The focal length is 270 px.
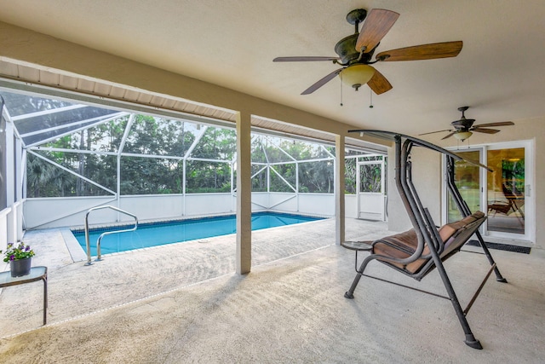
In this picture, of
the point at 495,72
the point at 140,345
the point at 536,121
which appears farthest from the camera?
the point at 536,121

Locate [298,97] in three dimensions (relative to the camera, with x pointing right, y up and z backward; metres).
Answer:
(0.36, 1.18, -3.71)

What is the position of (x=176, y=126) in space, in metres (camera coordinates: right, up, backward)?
(-3.31, 1.91, -9.19)

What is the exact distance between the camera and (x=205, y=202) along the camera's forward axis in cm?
1043

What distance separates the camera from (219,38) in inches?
86.5

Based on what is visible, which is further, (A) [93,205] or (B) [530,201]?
(A) [93,205]

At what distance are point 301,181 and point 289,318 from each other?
9160mm

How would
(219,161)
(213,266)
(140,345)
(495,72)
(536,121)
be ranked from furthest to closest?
(219,161) > (536,121) > (213,266) > (495,72) > (140,345)

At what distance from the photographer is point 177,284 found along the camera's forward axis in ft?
10.8

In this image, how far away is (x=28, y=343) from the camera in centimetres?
203

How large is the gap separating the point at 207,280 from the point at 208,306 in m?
0.77

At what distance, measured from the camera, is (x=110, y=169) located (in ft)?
27.6

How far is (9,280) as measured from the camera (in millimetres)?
2188

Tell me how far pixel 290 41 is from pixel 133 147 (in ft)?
26.1

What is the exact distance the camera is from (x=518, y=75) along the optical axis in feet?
9.59

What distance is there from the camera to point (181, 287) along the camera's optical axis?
123 inches

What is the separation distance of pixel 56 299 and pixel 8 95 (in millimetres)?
3353

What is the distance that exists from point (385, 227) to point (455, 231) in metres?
5.53

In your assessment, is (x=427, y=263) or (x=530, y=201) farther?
(x=530, y=201)

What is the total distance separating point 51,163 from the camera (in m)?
7.51

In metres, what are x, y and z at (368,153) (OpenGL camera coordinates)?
(2.97, 0.90, -8.24)

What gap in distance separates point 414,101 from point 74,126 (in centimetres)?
793

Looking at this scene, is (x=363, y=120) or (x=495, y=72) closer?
(x=495, y=72)
